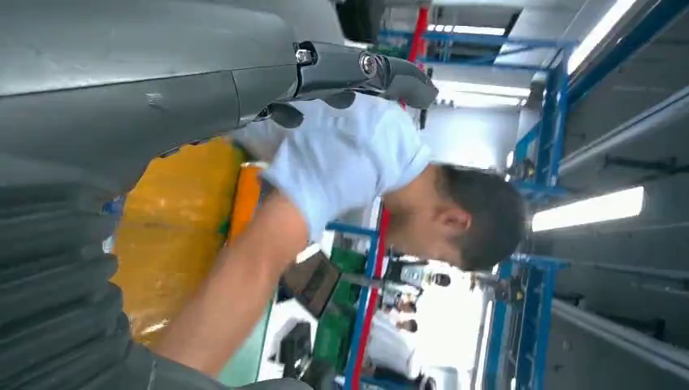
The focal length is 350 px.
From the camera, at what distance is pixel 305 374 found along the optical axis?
3.635 feet

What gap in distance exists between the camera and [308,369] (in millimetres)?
1121
